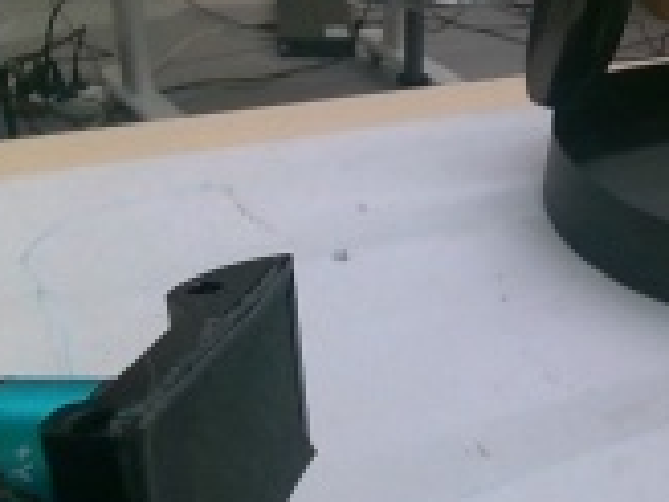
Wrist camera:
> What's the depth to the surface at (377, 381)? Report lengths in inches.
About 10.1 inches.
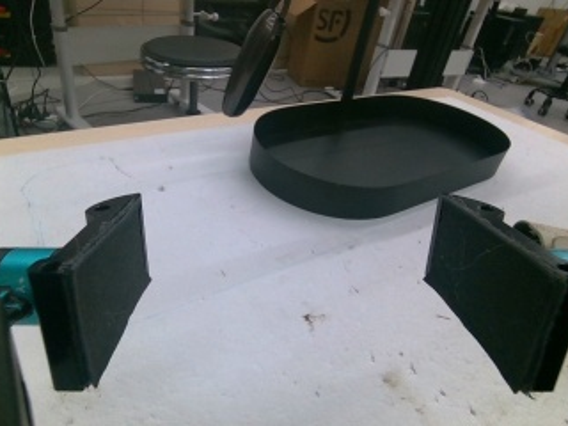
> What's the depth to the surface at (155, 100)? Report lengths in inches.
About 80.4 inches.
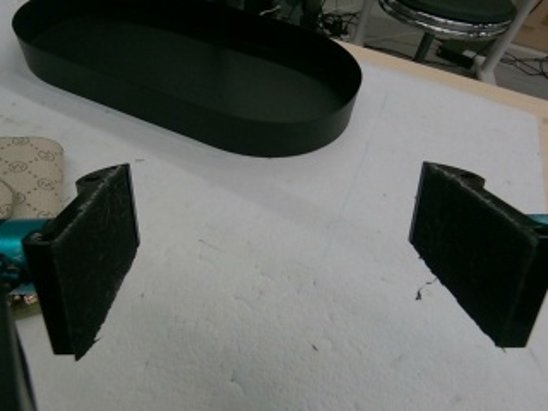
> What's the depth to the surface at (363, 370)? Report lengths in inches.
About 6.7 inches.
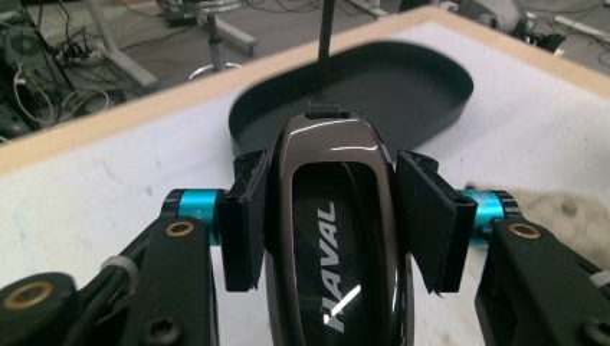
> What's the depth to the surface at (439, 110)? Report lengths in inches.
About 14.4 inches.
